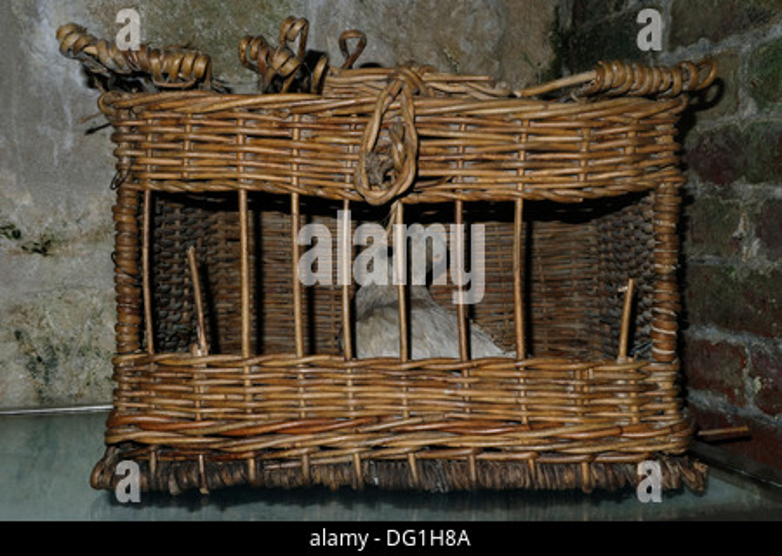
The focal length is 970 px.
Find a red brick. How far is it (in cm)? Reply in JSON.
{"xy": [715, 367], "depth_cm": 102.7}
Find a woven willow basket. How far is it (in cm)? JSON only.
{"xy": [440, 160], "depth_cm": 80.4}
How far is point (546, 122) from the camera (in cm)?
80.3
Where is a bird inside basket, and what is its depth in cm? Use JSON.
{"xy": [419, 310], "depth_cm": 102.3}
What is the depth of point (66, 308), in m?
1.14
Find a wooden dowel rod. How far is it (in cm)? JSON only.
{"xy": [245, 271], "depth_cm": 81.6}
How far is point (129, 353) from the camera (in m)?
0.83
